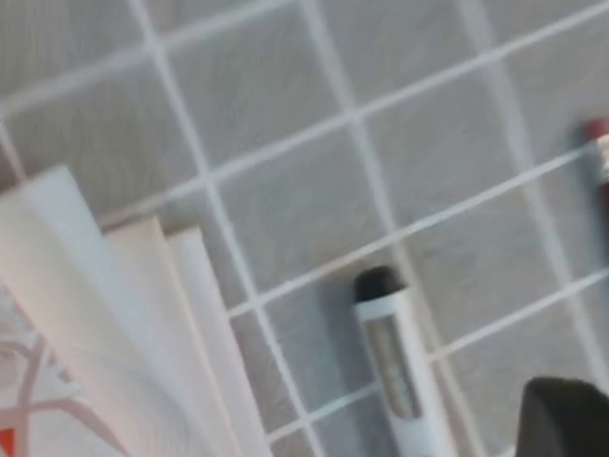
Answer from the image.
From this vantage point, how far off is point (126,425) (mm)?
About 256 mm from the camera.
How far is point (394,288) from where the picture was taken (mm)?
That's 289 mm.
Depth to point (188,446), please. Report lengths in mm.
264 mm.
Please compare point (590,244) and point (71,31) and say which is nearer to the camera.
Point (71,31) is nearer the lens.
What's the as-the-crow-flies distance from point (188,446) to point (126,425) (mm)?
19 mm
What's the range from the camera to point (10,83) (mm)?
The depth is 266 mm.
